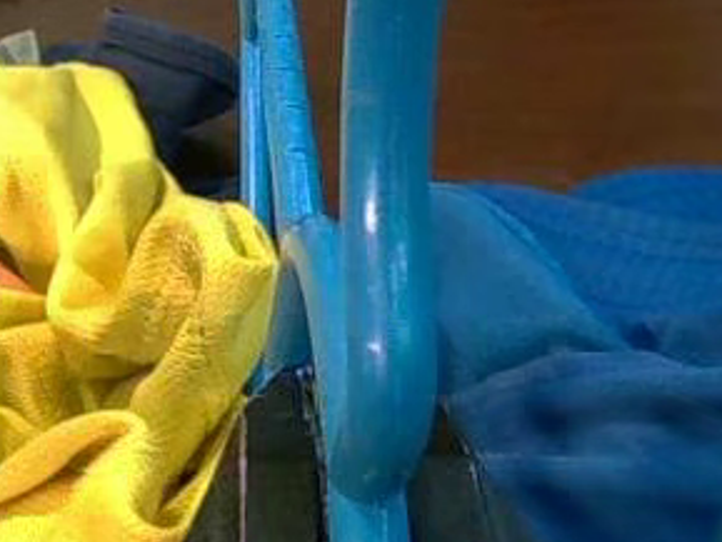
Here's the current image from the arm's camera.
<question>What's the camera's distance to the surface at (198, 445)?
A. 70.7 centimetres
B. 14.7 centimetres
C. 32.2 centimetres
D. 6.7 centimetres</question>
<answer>B. 14.7 centimetres</answer>
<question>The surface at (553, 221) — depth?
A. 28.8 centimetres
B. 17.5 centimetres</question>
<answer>A. 28.8 centimetres</answer>
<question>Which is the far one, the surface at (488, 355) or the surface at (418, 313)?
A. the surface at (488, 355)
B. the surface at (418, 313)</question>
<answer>A. the surface at (488, 355)</answer>
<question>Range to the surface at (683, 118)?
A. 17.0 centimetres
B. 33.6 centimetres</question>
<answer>B. 33.6 centimetres</answer>
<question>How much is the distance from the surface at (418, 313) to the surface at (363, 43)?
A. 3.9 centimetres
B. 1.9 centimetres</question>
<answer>B. 1.9 centimetres</answer>
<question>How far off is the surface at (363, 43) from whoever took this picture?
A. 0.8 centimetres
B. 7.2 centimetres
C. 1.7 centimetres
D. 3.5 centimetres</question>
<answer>B. 7.2 centimetres</answer>
